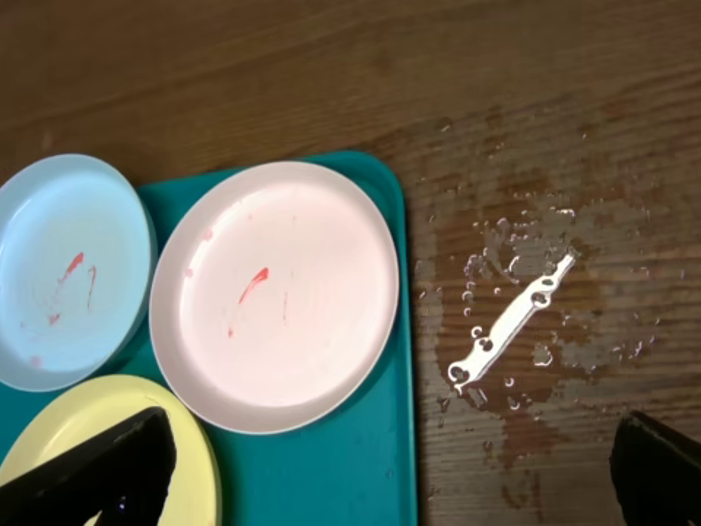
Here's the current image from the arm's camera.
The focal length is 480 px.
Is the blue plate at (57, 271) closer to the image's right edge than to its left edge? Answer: no
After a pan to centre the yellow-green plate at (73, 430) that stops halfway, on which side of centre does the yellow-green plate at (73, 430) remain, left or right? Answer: left
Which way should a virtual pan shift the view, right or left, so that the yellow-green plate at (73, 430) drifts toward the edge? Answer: right
